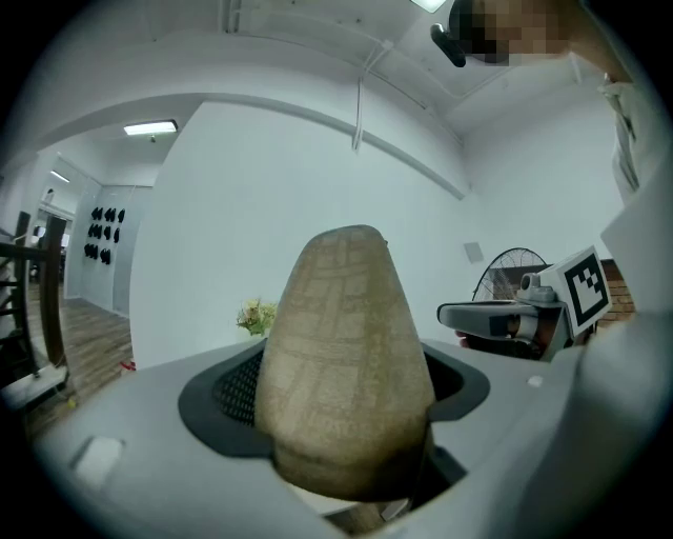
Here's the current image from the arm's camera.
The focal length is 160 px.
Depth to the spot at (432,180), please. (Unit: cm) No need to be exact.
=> 114 centimetres
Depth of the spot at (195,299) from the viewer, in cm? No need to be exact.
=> 51 centimetres
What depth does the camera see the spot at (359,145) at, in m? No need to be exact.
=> 0.86 metres
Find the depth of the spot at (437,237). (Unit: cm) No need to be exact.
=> 108 centimetres
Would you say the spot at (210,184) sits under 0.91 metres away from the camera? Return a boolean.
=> True
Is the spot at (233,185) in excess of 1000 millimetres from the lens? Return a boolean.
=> False
